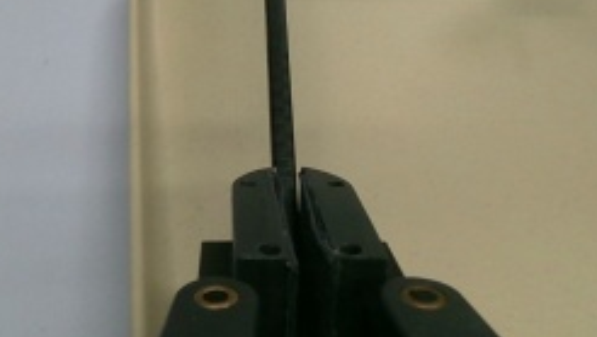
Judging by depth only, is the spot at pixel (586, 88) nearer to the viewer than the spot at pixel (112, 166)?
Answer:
no
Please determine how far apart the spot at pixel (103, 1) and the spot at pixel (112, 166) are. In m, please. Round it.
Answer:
approximately 0.08 m
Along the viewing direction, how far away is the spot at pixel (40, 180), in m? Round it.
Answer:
approximately 0.14 m
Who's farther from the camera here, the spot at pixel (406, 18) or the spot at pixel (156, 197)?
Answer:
the spot at pixel (406, 18)
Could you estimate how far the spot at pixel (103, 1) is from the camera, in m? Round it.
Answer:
approximately 0.19 m
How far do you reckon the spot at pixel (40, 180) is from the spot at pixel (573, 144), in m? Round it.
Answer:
approximately 0.17 m
